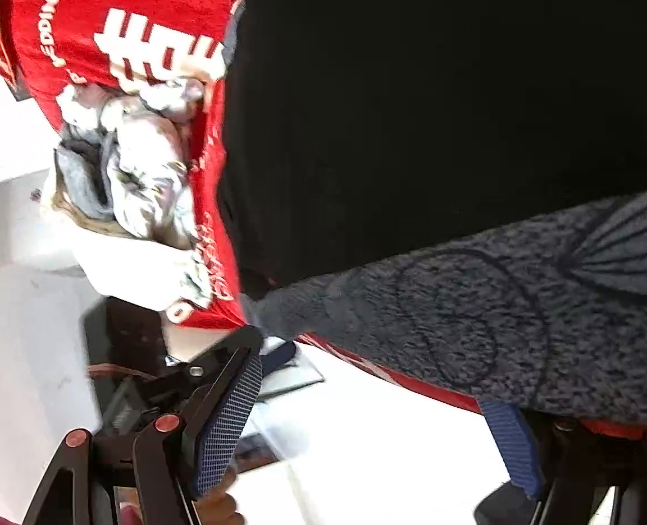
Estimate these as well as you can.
How far away does point (x=149, y=181) sit from the point where this was shot? No need to be exact.
669mm.
Looking at this photo, is point (x=182, y=441) or point (x=158, y=294) farther from where the picture was taken?
Point (x=158, y=294).
Tell me how far into the scene point (x=105, y=289) sits, measured from the camera. No need to be exact.
912mm.
Quick one: point (x=210, y=36) nearer the lens than point (x=283, y=514)? Return a boolean.
True
I want to know how far point (x=178, y=109) is from point (x=182, y=441). No need to be exact.
735mm.
Where along the depth axis is point (x=178, y=109), counting from the camera? No need to be exact.
649mm.
Compute the norm of the vector from point (x=283, y=514) to point (x=149, y=181). No need to be exact.
2919mm.
